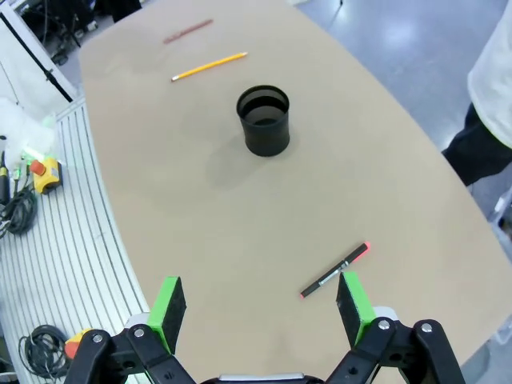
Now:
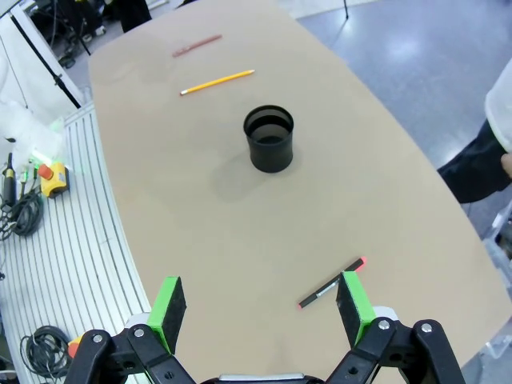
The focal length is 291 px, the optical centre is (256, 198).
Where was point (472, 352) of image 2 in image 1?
[482, 339]
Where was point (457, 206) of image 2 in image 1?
[462, 187]
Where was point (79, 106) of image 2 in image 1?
[71, 100]
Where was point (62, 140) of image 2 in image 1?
[54, 135]
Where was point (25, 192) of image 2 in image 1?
[18, 189]
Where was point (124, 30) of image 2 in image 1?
[114, 22]
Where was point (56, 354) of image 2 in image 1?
[54, 354]
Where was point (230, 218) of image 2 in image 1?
[225, 205]
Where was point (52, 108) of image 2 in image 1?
[46, 105]
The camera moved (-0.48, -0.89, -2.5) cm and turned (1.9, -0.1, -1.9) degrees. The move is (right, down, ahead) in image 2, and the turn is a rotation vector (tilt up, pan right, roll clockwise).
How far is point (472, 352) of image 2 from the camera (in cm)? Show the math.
In image 1: (482, 339)
Lens distortion: too large to triangulate
Depth ≈ 36.9 cm
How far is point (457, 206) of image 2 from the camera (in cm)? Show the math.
In image 1: (462, 187)
Lens distortion: too large to triangulate
Depth ≈ 47.5 cm
